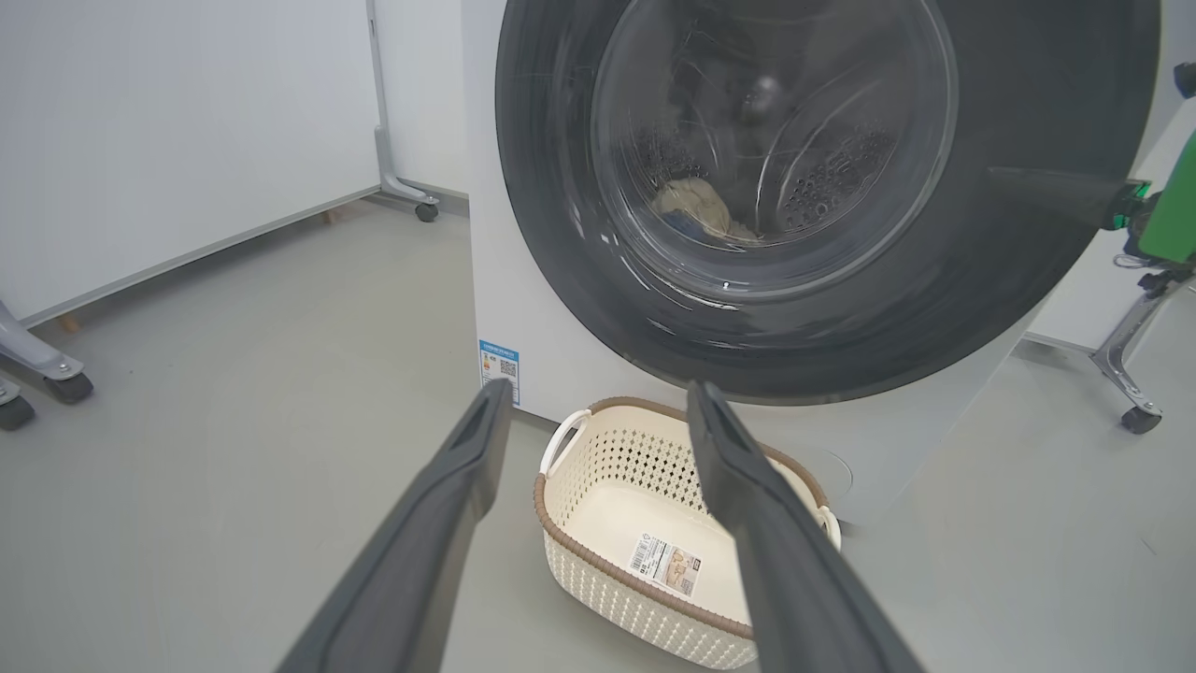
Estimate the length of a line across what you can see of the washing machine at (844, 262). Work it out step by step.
Actual span ≈ 57.3 cm
Edges: (473, 262), (1073, 262)
Apparent span = 1073 - 473 = 600 px
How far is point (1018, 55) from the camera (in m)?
0.29
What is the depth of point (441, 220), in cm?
139.1
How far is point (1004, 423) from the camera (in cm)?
83.1
